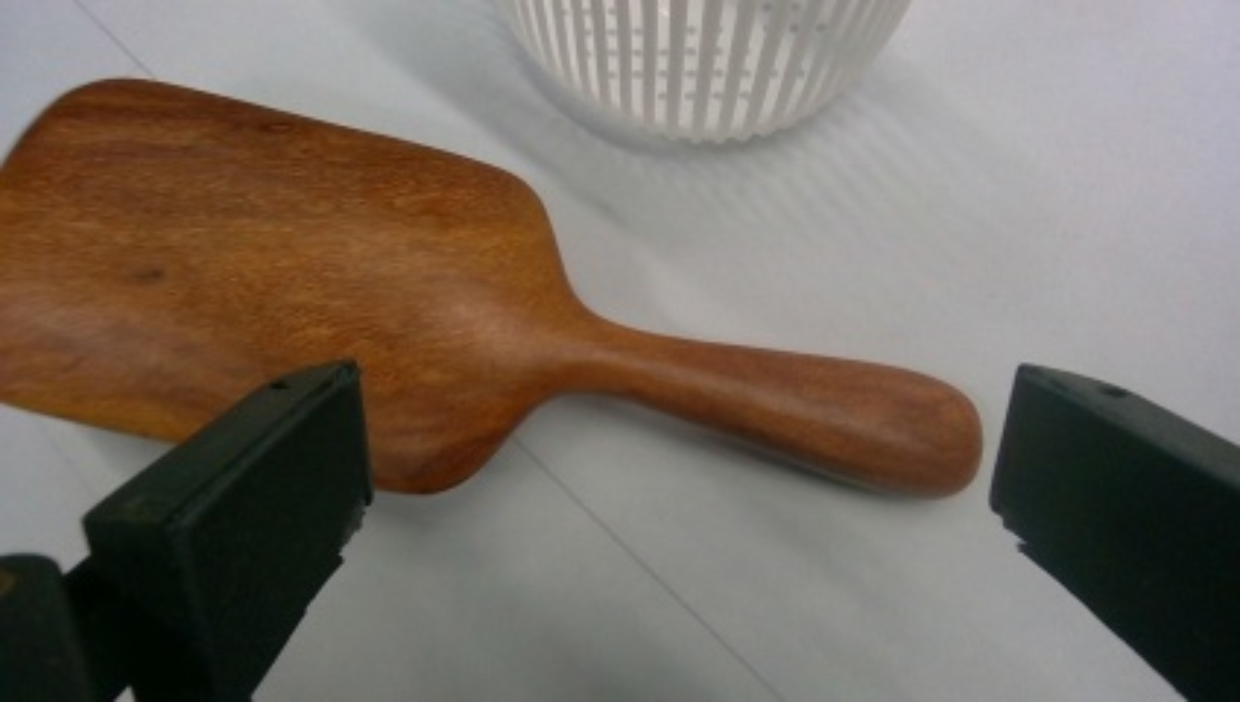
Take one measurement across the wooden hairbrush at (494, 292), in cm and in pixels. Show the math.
Real size ~ 7.4 cm
Edges: (453, 483), (519, 180)
Apparent size = sqrt((519 - 453)**2 + (483 - 180)**2) = 310 px
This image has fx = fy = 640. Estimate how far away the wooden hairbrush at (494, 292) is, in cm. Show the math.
Depth = focal length * real size / apparent size = 640 * 7.4 / 310 = 15.3 cm
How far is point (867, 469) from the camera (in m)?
0.150
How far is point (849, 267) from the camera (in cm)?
17.9
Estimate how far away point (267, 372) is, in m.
0.136
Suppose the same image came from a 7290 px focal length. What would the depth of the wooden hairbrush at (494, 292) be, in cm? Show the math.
Depth = focal length * real size / apparent size = 7290 * 7.4 / 310 = 174.0 cm
